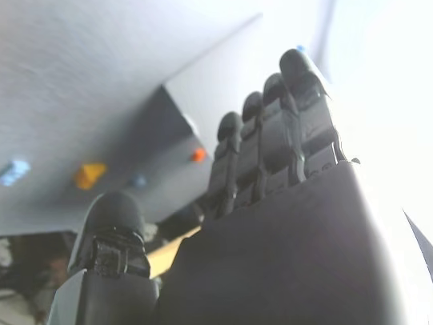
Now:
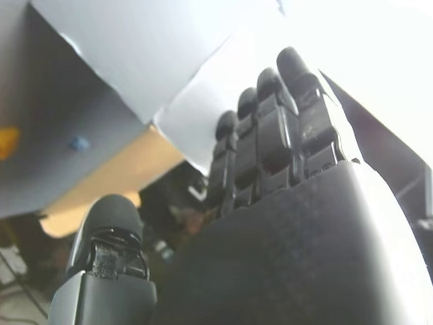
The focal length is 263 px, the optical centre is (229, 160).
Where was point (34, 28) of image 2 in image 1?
[156, 100]
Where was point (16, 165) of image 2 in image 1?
[86, 191]
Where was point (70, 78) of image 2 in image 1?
[159, 133]
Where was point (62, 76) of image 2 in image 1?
[155, 132]
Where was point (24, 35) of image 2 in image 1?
[147, 104]
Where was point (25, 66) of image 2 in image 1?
[135, 123]
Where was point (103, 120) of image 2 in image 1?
[164, 164]
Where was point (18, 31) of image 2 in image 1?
[145, 101]
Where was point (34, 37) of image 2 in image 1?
[153, 105]
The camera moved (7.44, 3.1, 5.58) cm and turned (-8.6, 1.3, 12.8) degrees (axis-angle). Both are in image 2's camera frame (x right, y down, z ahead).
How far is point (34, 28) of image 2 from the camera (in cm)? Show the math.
Same point in image 1: (156, 100)
Lens distortion: small
Corrected for the turn = (156, 100) rotated by (8.6, -1.3, -12.8) degrees = (130, 76)
Parallax in x = 130 − 34 = 96 px
Pixels from centre = 130 − 229 = -99 px
Depth = (focal length × move right − pixels from centre × move ahead) ÷ parallax = (263 × 7.44 − (-99) × 5.58) ÷ 96 = (1956.72 − (-552.42)) ÷ 96 = 2509.14 ÷ 96 = 26.1 cm
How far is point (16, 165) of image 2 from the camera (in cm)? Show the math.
Same point in image 1: (86, 191)
Lens distortion: small
Corrected for the turn = (86, 191) rotated by (8.6, -1.3, -12.8) degrees = (87, 183)
Parallax in x = 87 − 16 = 71 px
Pixels from centre = 87 − 229 = -142 px
Depth = (focal length × move right − pixels from centre × move ahead) ÷ parallax = (263 × 7.44 − (-142) × 5.58) ÷ 71 = (1956.72 − (-792.36)) ÷ 71 = 2749.08 ÷ 71 = 38.7 cm
